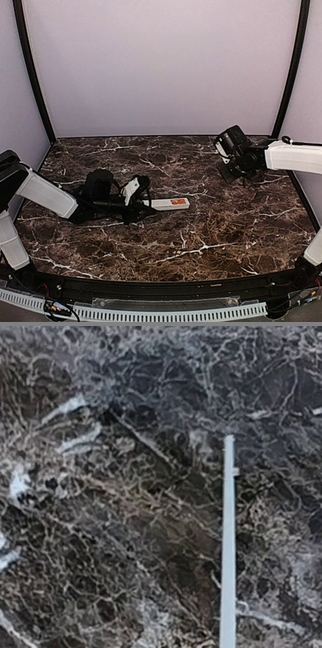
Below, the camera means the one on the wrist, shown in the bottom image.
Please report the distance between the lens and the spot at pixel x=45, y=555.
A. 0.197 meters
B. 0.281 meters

A.

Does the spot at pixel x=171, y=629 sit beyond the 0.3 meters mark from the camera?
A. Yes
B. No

B.

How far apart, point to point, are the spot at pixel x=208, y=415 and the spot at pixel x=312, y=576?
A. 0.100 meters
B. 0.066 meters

A.

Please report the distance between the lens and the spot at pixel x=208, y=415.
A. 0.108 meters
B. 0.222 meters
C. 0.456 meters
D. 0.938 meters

B.

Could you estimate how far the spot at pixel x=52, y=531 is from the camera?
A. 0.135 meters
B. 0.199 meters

B.

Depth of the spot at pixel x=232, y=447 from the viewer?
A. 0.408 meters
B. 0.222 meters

B.

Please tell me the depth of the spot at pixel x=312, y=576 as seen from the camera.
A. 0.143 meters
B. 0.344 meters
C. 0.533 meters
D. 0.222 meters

D.

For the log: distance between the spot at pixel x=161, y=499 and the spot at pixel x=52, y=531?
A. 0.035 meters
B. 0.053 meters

B.

